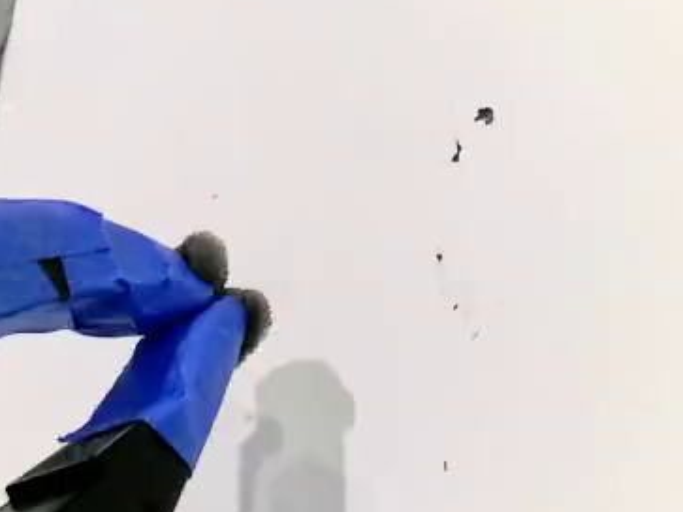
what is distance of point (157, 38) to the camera about 23.7 cm
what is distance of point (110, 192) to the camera about 22.2 cm
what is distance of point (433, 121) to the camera about 17.2 cm
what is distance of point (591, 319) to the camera about 14.0 cm
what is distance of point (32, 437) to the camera about 20.1 cm
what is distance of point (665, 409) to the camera about 13.0 cm
